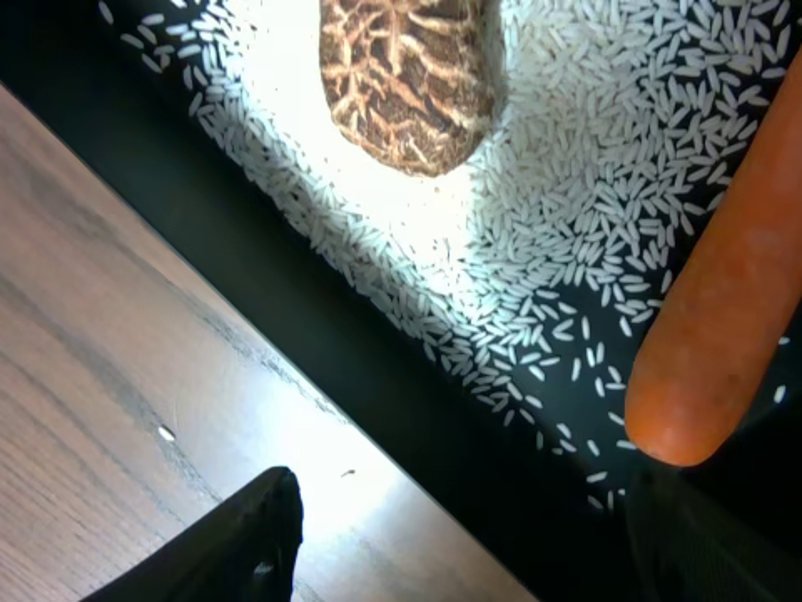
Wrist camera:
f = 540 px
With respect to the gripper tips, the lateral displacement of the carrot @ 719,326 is 63 mm to the right.
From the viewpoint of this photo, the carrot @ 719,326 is 132 mm away.
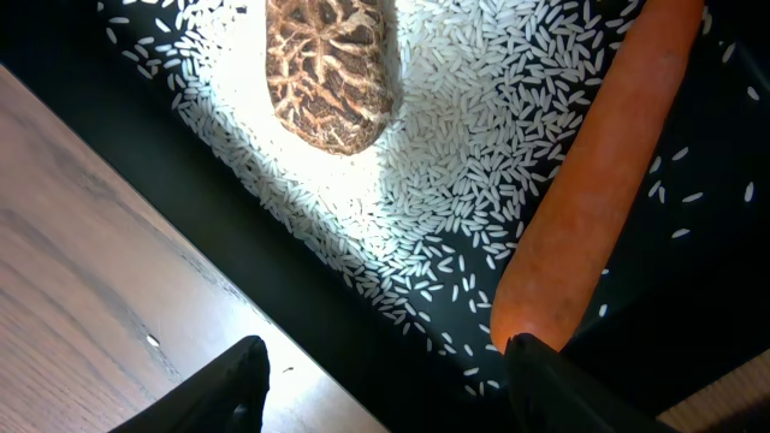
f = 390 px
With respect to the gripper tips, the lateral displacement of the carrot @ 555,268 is 57 mm to the right.
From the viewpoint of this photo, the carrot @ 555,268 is 131 mm away.
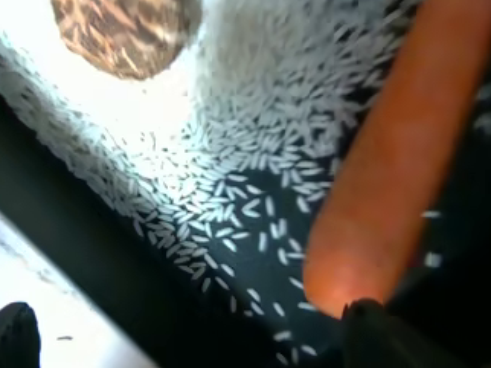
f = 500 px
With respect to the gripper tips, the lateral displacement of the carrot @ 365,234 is 53 mm to the right.
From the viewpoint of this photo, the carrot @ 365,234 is 149 mm away.
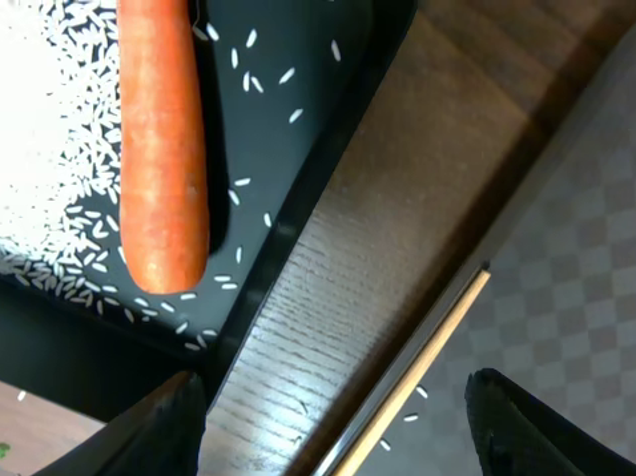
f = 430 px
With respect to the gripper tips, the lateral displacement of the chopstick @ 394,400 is 26 mm to the right.
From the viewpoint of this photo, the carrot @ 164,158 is 142 mm away.
